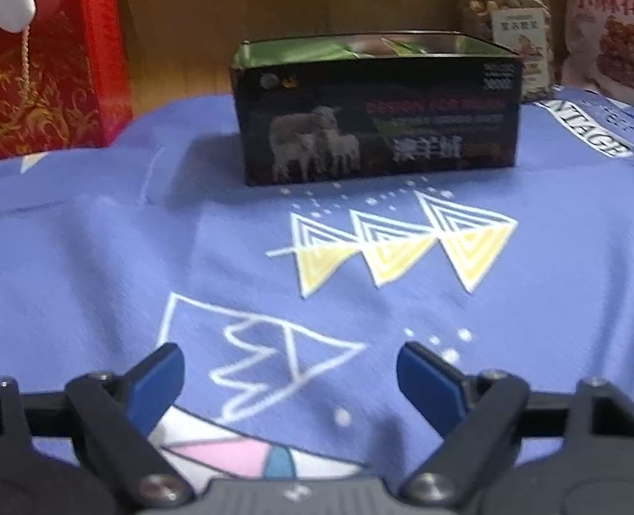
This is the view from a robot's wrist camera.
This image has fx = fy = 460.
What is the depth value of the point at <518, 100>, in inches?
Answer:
That's 11.2 in.
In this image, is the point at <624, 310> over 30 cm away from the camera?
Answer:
no
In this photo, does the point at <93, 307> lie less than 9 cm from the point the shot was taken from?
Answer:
no
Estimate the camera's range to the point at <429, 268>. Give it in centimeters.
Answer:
Around 22.6 cm.
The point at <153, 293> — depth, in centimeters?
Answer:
The depth is 21.7 cm.
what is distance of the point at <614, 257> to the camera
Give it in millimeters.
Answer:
Maybe 218 mm.
